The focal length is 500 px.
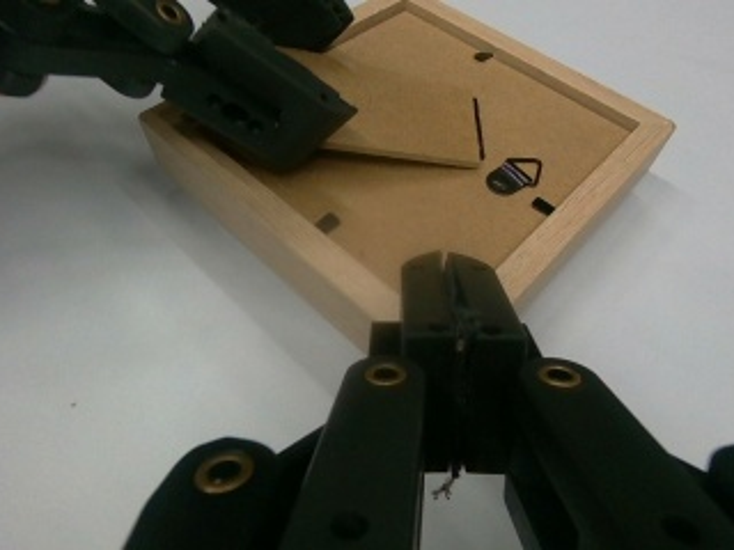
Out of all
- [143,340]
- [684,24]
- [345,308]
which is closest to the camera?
[345,308]

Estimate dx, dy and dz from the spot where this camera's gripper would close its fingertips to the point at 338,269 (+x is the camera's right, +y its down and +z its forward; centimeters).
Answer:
(-2.2, -0.8, 1.1)

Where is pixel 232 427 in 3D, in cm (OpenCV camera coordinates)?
(-3.4, 3.9, 13.0)

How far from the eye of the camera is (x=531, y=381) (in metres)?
0.066

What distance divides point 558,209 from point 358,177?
56mm

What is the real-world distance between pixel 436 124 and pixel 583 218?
5.2 cm

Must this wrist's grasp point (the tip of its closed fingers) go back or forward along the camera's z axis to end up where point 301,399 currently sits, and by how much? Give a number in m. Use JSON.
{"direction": "forward", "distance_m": 0.023}

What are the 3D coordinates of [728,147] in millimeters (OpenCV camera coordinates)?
(146, -52, 193)

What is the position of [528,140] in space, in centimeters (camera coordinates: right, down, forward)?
(5.1, -4.2, 15.3)

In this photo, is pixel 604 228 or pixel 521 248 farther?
pixel 604 228

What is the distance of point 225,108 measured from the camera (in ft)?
0.401

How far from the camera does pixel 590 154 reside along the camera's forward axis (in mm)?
150

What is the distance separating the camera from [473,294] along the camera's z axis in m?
0.081

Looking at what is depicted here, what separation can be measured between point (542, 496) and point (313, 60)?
0.141 meters

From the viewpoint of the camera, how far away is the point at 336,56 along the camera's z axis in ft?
0.559

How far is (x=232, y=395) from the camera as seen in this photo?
0.135m

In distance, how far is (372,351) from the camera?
0.083 meters

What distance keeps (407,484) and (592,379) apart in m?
0.032

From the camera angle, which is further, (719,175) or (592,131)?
(719,175)

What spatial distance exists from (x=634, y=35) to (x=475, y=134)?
15.2 cm

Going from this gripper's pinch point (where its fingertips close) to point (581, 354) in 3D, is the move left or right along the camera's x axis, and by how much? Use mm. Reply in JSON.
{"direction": "right", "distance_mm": 47}

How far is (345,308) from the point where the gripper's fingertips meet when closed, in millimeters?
24

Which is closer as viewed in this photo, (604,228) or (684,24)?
(604,228)

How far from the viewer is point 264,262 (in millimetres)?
152

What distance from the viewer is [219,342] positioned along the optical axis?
14.3cm

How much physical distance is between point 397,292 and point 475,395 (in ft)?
0.171

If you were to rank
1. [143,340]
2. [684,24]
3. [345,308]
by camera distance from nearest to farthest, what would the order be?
1. [345,308]
2. [143,340]
3. [684,24]
